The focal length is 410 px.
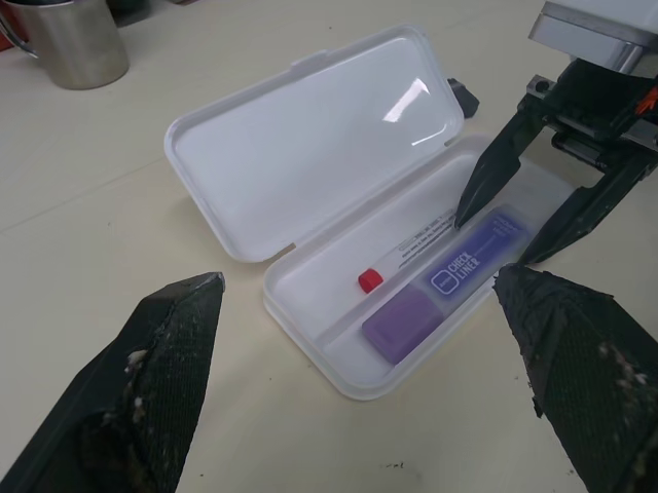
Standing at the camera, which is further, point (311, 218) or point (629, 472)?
point (311, 218)

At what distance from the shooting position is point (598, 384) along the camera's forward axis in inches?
2.60

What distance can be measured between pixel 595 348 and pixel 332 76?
23.2 centimetres

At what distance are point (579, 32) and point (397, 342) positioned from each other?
150 millimetres

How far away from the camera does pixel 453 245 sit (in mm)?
241

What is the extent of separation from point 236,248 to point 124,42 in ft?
1.106

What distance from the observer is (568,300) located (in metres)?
0.076

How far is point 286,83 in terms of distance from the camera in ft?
0.791

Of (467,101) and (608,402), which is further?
(467,101)

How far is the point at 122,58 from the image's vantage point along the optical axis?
1.241 feet

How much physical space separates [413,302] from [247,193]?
11.1 centimetres

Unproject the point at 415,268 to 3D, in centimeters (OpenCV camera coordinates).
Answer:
(5.0, 1.2, 23.9)

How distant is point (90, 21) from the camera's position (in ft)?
1.105

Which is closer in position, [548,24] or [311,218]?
[548,24]

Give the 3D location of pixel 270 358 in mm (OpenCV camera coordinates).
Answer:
(-31, 58, 209)

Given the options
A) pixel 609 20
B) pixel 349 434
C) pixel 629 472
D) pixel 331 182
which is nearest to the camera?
pixel 629 472

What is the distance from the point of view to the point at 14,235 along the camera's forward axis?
10.42 inches

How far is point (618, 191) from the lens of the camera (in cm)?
19.3

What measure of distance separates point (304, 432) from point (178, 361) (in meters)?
0.133

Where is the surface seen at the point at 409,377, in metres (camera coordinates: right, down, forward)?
(0.040, 0.065, 0.201)

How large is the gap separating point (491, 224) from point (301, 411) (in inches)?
6.03

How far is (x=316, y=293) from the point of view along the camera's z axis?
0.227 meters

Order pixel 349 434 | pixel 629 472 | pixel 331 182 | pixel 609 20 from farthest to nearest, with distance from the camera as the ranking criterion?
pixel 331 182 > pixel 349 434 > pixel 609 20 > pixel 629 472
